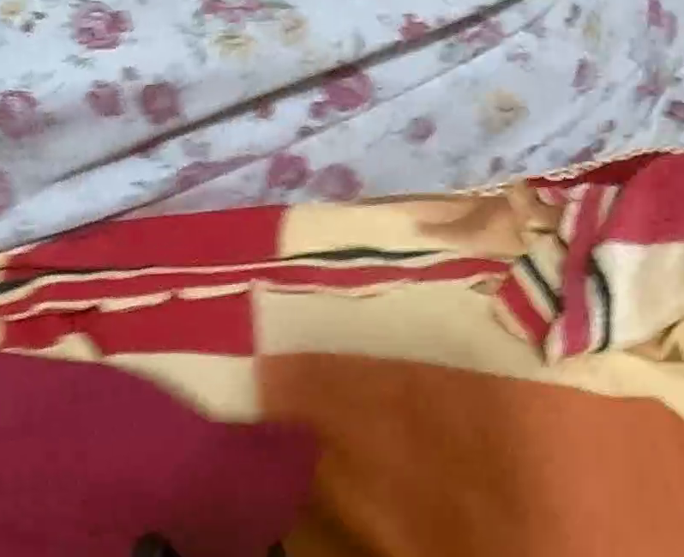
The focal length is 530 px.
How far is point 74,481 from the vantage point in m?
0.124

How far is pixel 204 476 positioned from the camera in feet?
0.409

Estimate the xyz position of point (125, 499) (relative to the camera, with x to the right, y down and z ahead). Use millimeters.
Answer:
(-56, 57, 120)

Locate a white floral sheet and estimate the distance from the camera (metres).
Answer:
(139, 47), 0.216 metres

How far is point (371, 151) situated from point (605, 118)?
146 millimetres

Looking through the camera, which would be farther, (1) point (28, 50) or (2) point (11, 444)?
(1) point (28, 50)

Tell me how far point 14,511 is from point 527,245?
22.5cm

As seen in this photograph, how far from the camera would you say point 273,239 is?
24.0cm

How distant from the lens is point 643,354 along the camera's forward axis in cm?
19.3

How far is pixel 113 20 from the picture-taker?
215 millimetres

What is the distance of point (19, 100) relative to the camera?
0.203m

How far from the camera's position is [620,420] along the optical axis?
170 millimetres

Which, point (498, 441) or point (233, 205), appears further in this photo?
point (233, 205)

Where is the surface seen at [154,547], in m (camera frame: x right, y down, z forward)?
(-0.038, 0.055, 0.094)

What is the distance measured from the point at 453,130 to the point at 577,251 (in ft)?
0.292

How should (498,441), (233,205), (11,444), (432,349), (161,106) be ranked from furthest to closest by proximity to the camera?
(233,205)
(161,106)
(432,349)
(498,441)
(11,444)

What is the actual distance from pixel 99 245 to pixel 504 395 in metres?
0.188

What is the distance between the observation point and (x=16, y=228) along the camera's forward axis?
232 mm
